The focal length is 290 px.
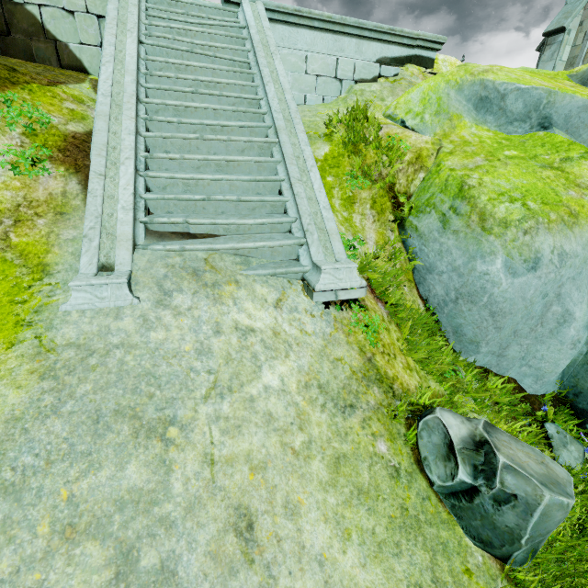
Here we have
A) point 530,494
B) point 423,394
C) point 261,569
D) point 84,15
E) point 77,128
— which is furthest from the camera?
point 84,15

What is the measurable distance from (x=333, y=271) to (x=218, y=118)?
3508mm

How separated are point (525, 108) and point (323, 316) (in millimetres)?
6467

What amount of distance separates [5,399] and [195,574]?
1809 millimetres

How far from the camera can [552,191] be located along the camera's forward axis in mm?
4719

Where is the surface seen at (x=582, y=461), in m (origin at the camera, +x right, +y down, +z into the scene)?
(4.37, 2.54, 4.45)

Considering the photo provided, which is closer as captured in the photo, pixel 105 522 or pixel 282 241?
pixel 105 522

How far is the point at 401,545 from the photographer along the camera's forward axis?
249 centimetres

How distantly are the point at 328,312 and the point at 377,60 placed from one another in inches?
323

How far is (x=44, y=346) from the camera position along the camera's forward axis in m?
2.48

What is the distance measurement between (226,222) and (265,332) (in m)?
1.64

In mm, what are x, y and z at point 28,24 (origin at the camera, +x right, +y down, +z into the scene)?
(-4987, -5073, 5531)

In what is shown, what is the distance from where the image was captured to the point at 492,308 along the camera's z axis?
4.59m

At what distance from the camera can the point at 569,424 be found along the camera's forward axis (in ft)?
15.2

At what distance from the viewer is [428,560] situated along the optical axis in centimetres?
250

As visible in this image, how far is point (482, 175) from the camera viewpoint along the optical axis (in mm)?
5137

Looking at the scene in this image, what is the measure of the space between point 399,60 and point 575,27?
10.4 metres

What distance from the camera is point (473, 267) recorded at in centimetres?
460

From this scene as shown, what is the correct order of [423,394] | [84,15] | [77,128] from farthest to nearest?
[84,15] → [77,128] → [423,394]

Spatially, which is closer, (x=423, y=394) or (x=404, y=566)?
(x=404, y=566)

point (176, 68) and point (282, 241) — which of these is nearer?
point (282, 241)

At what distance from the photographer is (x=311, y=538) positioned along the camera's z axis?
88.4 inches

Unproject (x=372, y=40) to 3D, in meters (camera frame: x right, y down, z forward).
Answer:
(2.11, -6.80, 7.90)
